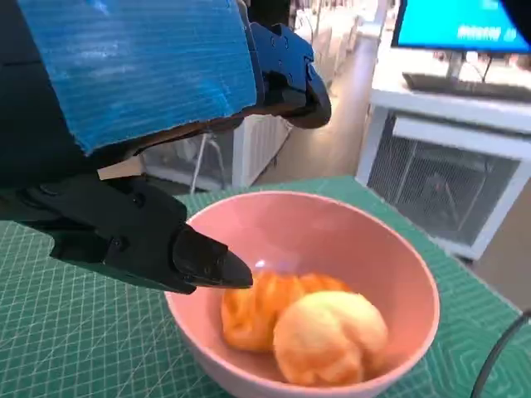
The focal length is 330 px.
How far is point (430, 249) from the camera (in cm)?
42.1
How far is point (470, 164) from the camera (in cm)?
117.3
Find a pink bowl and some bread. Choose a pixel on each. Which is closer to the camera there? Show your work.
Pink bowl: pixel (279, 231), depth ~ 33.2 cm
Bread: pixel (330, 335), depth ~ 19.6 cm
Comparison: 19.6 < 33.2
Answer: bread
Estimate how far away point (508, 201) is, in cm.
118.8
